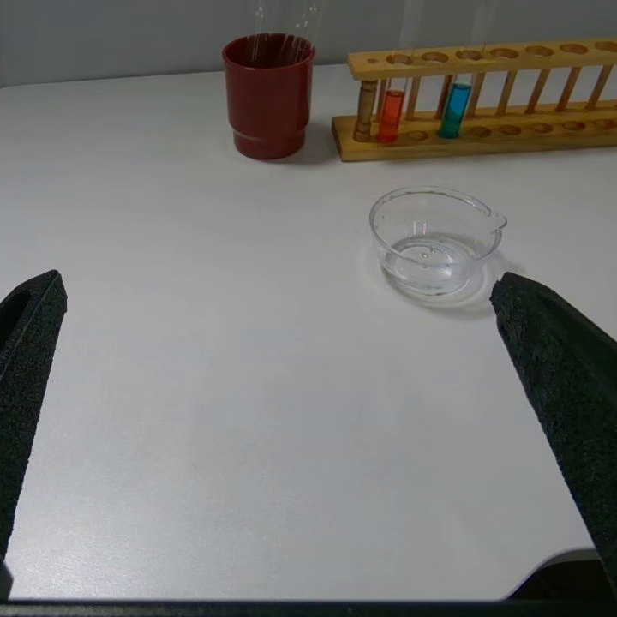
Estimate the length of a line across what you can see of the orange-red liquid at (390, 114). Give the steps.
Actual span ≈ 4.5 cm
Opposite edges: (386, 141), (394, 90)
Span in the image = √((394 − 386)² + (141 − 90)²) = 52 px
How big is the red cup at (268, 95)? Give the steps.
Actual span ≈ 11.3 cm
Opposite edges: (268, 34), (268, 158)
Span in the image = 158 − 34 = 124 px
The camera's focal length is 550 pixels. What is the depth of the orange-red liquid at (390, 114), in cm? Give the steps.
Depth = focal length × actual span / span in the image = 550 × 4.5 / 52 = 47.6 cm
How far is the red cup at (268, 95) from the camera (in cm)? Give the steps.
Depth = focal length × actual span / span in the image = 550 × 11.3 / 124 = 50.1 cm
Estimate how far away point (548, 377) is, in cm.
10.2
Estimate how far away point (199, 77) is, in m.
0.660
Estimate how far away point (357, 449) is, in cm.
31.0
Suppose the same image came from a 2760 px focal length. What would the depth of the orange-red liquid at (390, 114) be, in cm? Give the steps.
Depth = focal length × actual span / span in the image = 2760 × 4.5 / 52 = 238.8 cm
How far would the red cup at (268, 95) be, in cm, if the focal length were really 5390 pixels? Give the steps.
Depth = focal length × actual span / span in the image = 5390 × 11.3 / 124 = 491.2 cm
